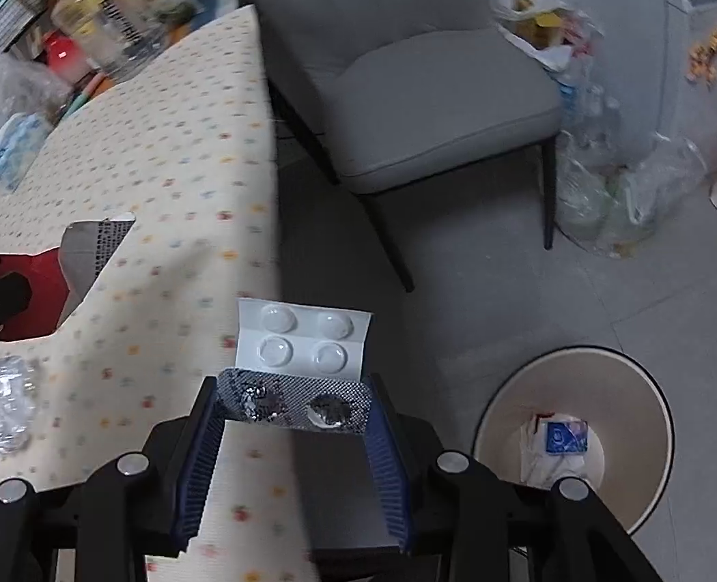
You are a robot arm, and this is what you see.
Question: Work out how far the spot at (563, 93) is from the camera's viewpoint.
A. 1577 millimeters
B. 749 millimeters
C. 3319 millimeters
Answer: B. 749 millimeters

Question: For this image, determine the depth of the spot at (1, 108).
A. 327 millimeters
B. 201 millimeters
C. 866 millimeters
D. 532 millimeters
Answer: D. 532 millimeters

Question: which of the spot at (546, 299) and the spot at (524, 165) does the camera see from farther away
A. the spot at (524, 165)
B. the spot at (546, 299)
Answer: A. the spot at (524, 165)

Question: How far into the scene is the spot at (425, 359), counting from the camera?
A. 950 millimeters
B. 531 millimeters
C. 296 millimeters
Answer: A. 950 millimeters

Question: please estimate depth for the spot at (401, 209)
A. 243 millimeters
B. 111 millimeters
C. 1163 millimeters
D. 531 millimeters
Answer: C. 1163 millimeters

Question: What is the distance between the camera and the spot at (123, 185)?
A. 325 millimeters
B. 175 millimeters
C. 606 millimeters
Answer: A. 325 millimeters

Question: how far the spot at (401, 209) from the spot at (546, 299)
A. 893 millimeters
B. 253 millimeters
C. 1677 millimeters
D. 475 millimeters
Answer: D. 475 millimeters

